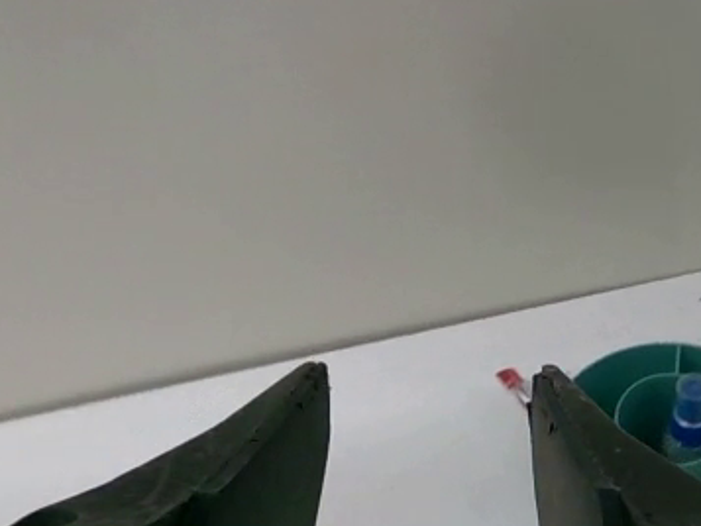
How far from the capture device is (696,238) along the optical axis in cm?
59.8

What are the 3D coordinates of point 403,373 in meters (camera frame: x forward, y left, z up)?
(0.644, -0.045, -0.093)

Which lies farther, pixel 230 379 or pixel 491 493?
pixel 230 379

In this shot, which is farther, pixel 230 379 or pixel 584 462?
pixel 230 379

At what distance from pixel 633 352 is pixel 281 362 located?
0.316 meters

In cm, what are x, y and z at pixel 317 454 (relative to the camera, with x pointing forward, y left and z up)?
(13.9, 0.6, -3.4)

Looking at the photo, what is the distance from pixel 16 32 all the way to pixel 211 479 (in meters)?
0.457

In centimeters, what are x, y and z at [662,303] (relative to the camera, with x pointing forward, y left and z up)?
(61.5, -26.0, -3.3)

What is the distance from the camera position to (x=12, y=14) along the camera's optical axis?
473 millimetres

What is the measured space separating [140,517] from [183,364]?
630 mm

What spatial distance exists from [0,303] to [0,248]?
0.060 meters

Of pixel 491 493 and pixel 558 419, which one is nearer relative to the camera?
pixel 558 419

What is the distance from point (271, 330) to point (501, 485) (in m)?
0.237

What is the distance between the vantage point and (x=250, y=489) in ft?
0.321

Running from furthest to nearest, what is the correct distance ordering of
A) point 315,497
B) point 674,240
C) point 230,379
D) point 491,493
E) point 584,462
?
point 230,379
point 674,240
point 491,493
point 315,497
point 584,462

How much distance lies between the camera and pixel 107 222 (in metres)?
0.583

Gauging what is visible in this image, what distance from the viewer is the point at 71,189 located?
0.561 metres

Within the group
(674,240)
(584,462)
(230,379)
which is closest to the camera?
(584,462)

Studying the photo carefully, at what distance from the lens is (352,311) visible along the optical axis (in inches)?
25.73

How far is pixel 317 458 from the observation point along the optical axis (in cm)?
13.9

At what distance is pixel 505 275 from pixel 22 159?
36.1 centimetres

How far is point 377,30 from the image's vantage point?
478mm

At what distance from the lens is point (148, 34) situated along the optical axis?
1.578 feet
